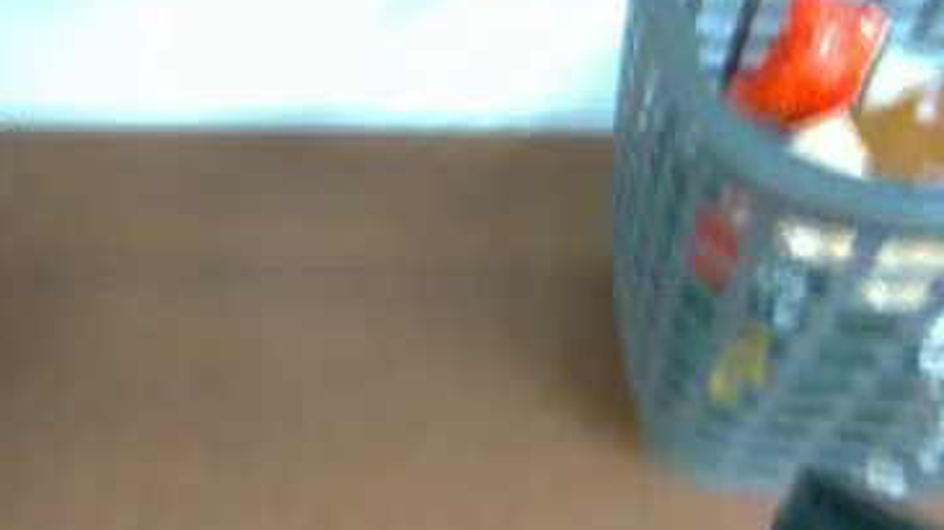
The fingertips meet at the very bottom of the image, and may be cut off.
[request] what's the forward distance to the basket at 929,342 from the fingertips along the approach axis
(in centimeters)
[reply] about 20.8 cm
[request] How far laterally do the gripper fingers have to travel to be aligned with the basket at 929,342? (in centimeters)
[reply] 22.4 cm to the right
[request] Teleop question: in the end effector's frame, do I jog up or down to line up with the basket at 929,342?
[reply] down
